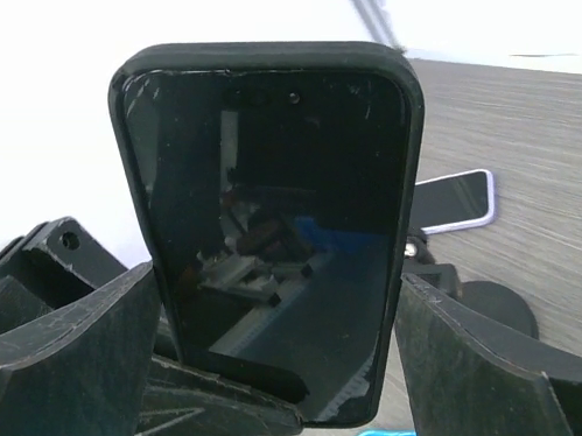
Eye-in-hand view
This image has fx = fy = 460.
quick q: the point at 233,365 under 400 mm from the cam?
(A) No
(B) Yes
(B)
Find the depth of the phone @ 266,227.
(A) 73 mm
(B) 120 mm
(B)
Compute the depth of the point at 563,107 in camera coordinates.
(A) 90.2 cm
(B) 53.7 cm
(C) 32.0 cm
(B)
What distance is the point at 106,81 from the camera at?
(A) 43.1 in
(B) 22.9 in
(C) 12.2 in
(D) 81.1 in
(B)
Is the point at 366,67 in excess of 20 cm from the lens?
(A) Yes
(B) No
(B)
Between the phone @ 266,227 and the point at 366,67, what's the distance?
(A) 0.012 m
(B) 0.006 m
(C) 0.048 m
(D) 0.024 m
(C)
